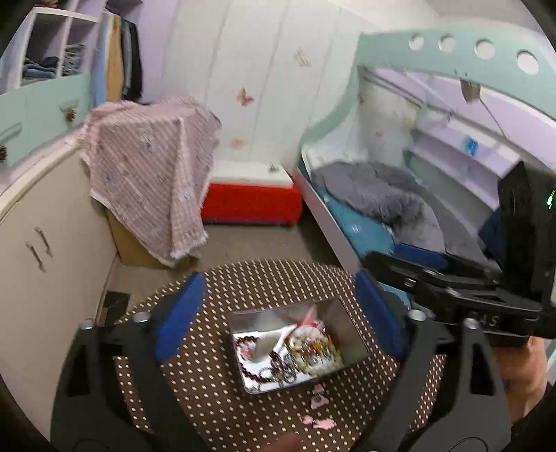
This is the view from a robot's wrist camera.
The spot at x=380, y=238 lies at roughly 40.8 in from the camera.
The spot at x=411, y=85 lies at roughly 56.1 in from the camera.
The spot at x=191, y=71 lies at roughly 43.9 in from the camera.
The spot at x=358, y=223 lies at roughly 43.6 in from the camera.
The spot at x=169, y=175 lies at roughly 30.5 in from the camera.
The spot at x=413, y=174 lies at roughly 73.7 in from the camera.
